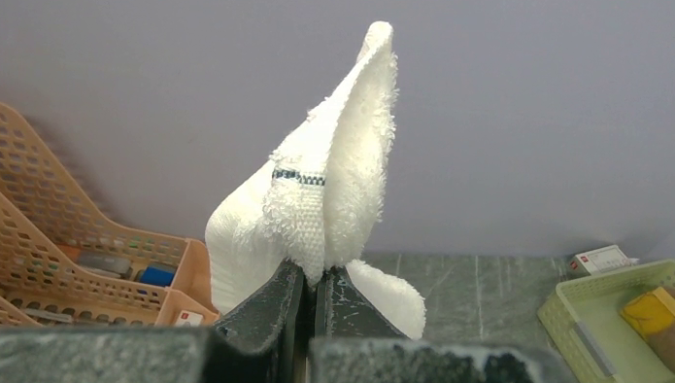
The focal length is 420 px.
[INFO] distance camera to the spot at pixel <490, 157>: 610 millimetres
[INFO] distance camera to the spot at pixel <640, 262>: 828 millimetres
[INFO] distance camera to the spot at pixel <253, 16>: 437 millimetres
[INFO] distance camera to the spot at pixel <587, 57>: 504 millimetres
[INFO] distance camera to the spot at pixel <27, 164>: 506 millimetres
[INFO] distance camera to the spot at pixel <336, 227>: 111 millimetres
